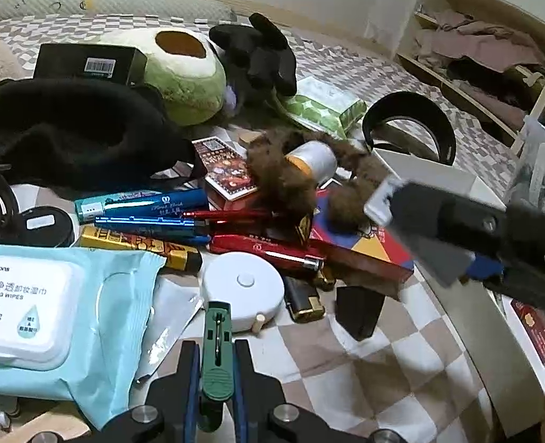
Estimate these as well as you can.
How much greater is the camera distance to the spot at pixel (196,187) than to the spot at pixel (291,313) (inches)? 2.3
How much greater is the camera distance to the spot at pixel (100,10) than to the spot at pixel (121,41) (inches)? 19.4
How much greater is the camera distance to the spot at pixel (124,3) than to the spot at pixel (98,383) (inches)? 27.9
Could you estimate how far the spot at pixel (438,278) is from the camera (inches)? 5.2
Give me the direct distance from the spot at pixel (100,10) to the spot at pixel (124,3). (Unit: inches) 3.3
